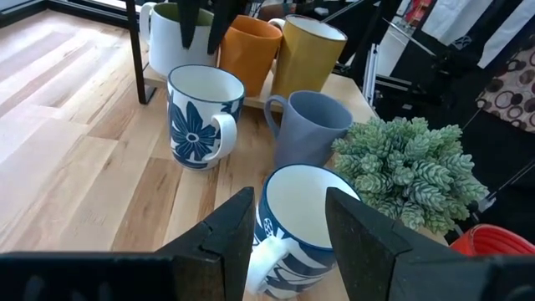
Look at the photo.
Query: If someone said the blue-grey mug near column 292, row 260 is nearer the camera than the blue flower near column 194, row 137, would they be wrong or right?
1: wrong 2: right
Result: 2
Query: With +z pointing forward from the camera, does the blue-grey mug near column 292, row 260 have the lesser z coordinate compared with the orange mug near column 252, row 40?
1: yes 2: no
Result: 1
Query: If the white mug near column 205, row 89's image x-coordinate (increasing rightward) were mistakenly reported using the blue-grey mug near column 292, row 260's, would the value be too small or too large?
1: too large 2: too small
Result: 1
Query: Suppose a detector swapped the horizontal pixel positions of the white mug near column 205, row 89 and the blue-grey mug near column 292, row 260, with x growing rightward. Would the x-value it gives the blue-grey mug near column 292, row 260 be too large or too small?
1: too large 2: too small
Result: 2
